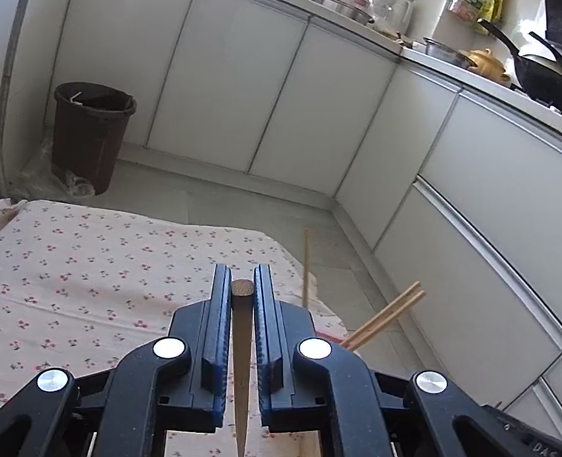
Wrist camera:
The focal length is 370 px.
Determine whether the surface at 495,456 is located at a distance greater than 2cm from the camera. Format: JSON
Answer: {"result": true}
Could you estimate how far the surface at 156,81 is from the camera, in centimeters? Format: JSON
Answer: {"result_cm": 113}
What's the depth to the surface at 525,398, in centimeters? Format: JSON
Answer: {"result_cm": 65}
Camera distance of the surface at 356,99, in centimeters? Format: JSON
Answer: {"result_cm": 135}
